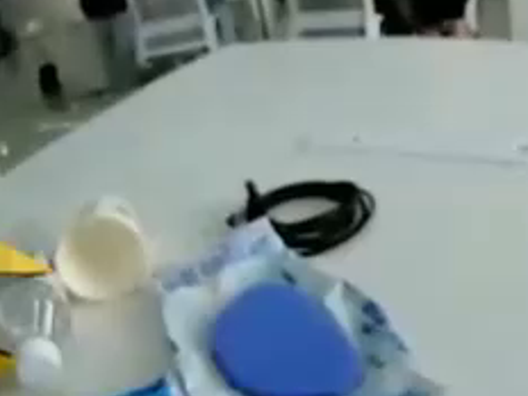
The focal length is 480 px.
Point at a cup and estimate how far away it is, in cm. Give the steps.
Location: (101, 258)
Endpoints: (80, 213), (121, 294)
Apparent size = √((121 - 80)² + (294 - 213)²) = 91 px
Real size ≈ 7.2 cm
Depth = focal length · real size / apparent size = 480 · 7.2 / 91 = 38.0 cm
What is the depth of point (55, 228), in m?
0.492
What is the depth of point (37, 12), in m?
4.347
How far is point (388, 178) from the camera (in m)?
0.450
